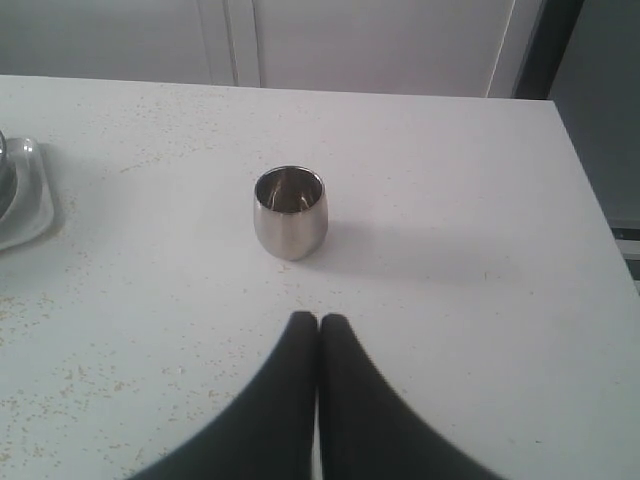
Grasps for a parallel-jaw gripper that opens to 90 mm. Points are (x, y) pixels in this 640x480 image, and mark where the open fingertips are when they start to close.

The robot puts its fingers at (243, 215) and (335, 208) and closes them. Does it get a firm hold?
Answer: Yes

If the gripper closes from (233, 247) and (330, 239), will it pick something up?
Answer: No

